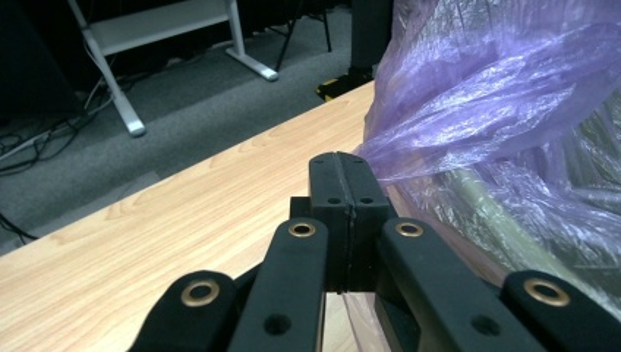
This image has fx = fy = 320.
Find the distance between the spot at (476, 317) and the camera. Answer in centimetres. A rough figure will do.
5
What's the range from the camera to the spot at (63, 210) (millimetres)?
1167
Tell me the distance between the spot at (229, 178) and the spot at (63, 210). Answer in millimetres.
1148
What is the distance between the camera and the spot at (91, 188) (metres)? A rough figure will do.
1.24
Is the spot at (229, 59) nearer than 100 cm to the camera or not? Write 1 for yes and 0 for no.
0
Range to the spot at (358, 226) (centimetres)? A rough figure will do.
8
